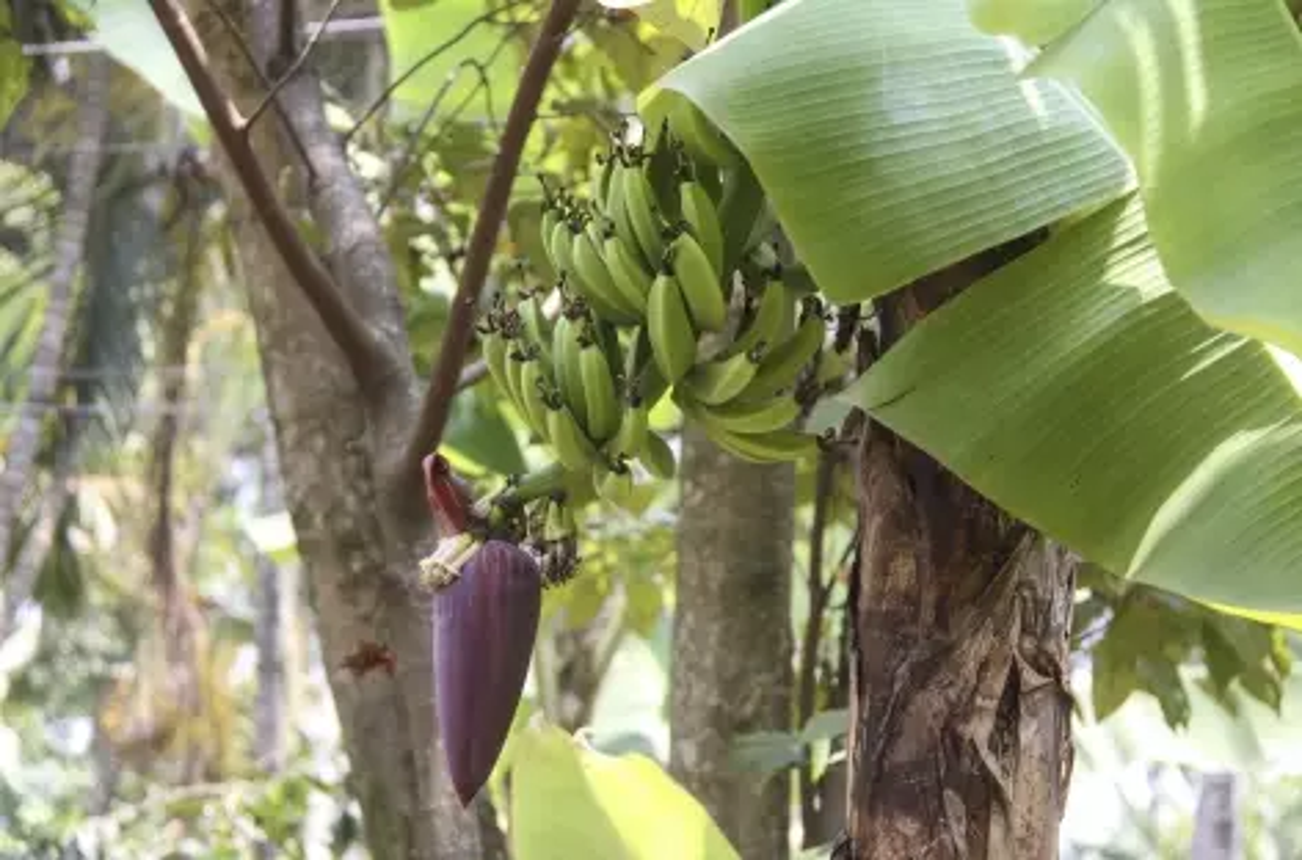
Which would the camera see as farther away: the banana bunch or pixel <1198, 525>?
the banana bunch
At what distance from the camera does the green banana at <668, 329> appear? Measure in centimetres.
around 229 cm
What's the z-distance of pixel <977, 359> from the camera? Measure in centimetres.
around 208 cm
